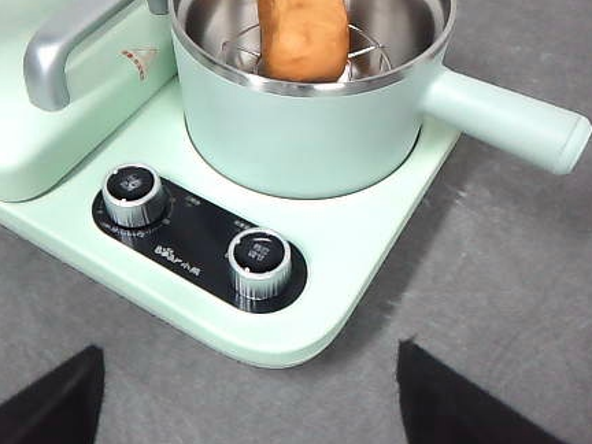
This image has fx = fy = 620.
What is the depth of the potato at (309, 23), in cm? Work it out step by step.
Actual size ~ 5.1 cm
Endpoints: (259, 23), (348, 23)
Size in the image = 348 - 259 = 89 px
Distance = focal length * actual size / size in the image = 620 * 5.1 / 89 = 35.5 cm
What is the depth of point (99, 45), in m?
0.386
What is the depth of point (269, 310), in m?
0.316
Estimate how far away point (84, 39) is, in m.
0.355
